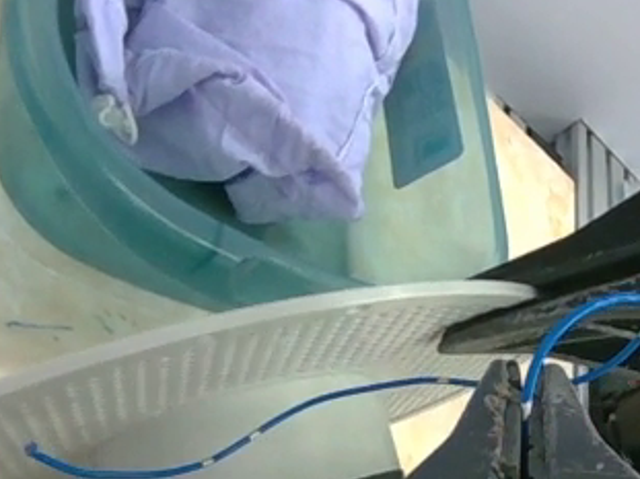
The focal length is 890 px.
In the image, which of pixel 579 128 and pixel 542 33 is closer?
pixel 542 33

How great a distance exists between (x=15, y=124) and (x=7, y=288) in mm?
62

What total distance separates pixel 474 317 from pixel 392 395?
4.5cm

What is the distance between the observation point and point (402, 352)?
0.24 metres

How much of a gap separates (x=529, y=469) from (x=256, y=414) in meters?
0.14

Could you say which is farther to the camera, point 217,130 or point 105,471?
point 217,130

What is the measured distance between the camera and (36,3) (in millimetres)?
318

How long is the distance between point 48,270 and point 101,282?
0.85 inches

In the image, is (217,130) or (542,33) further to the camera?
(542,33)

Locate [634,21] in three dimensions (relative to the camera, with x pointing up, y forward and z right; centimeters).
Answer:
(18.4, 71.2, 26.1)

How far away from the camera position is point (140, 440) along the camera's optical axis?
0.22 m

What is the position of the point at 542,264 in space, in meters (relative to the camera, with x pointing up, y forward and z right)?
(-0.006, 0.222, 0.057)

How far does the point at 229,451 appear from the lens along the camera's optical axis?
0.736 feet

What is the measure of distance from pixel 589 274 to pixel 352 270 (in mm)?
278

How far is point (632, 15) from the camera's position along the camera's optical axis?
70.9cm

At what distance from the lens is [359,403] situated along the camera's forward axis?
9.47 inches

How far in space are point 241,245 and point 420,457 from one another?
0.19 metres

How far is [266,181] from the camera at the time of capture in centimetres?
41.7

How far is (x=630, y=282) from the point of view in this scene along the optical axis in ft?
0.69

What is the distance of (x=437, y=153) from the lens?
49.8cm

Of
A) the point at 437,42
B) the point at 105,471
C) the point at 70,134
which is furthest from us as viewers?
the point at 437,42

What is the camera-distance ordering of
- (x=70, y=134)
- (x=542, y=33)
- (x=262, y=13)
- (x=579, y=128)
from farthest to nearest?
(x=579, y=128) → (x=542, y=33) → (x=262, y=13) → (x=70, y=134)

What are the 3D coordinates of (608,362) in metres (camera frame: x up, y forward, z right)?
(-0.035, 0.240, 0.081)
